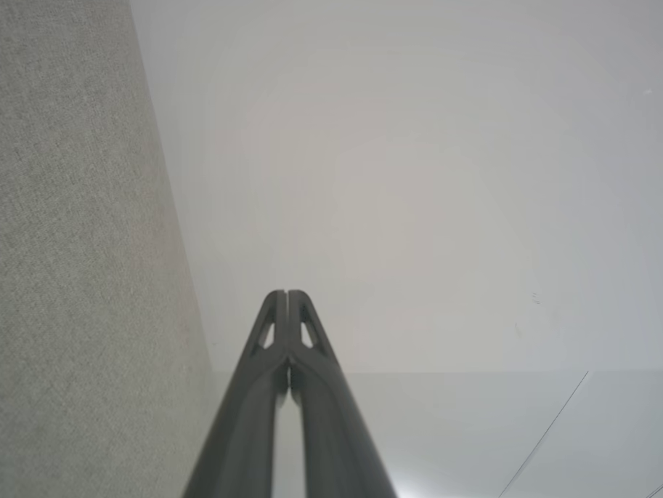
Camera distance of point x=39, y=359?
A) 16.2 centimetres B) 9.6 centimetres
A
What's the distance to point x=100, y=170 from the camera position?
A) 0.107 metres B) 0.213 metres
B
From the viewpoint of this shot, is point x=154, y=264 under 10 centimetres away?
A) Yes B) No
B
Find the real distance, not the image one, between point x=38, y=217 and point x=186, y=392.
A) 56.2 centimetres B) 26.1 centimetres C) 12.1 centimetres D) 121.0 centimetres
B
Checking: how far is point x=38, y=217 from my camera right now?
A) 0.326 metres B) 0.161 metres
B
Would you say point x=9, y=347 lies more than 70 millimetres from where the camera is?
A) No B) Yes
B
